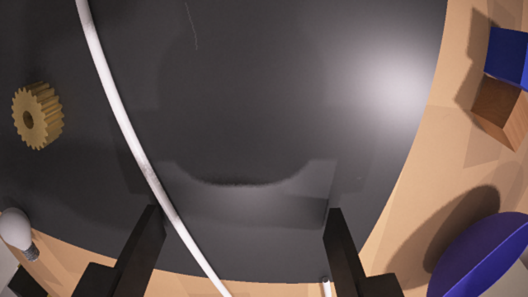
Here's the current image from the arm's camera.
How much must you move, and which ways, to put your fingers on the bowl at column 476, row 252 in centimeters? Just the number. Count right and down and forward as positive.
15.8, 2.4, -2.8

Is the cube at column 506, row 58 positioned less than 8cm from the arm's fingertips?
no

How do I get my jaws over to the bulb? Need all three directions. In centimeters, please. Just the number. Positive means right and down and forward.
-18.7, 2.1, -2.1

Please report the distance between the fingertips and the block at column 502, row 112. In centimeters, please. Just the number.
15.1

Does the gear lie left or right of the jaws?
left

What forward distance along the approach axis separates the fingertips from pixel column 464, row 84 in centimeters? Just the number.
0.7

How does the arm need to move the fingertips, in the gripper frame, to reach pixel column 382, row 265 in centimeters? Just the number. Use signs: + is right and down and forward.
10.4, 6.2, 0.8

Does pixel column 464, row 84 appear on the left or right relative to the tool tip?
right

